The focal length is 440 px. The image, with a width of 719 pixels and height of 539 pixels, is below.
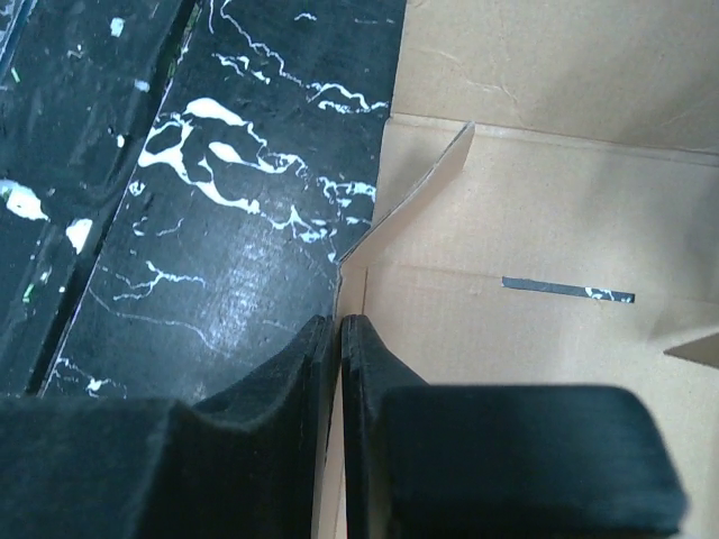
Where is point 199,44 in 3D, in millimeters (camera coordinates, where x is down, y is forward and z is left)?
(-102, 194, 71)

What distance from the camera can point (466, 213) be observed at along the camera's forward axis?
186 mm

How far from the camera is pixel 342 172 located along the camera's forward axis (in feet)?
0.637

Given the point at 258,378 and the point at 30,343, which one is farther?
the point at 30,343

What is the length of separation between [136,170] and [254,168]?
53 mm

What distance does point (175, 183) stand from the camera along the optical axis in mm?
195

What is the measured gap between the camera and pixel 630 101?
0.181 metres

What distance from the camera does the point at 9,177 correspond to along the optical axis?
0.197 metres

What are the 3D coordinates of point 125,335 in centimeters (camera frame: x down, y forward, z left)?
(2.8, 19.6, 10.5)

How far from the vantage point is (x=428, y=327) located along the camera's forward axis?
0.190 m

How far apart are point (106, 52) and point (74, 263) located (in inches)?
3.77

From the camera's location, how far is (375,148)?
19.4cm

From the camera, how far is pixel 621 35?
183mm

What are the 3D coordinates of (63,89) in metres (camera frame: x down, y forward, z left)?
(-0.083, 0.196, 0.133)

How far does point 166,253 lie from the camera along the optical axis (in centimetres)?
19.6

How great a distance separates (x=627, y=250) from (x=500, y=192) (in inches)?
2.31

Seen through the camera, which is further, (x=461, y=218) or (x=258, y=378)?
(x=461, y=218)

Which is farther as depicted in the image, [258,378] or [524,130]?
[524,130]

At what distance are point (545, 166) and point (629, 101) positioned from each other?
0.044 m

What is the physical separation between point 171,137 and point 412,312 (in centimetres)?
13.1

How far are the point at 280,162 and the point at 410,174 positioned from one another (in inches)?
2.26
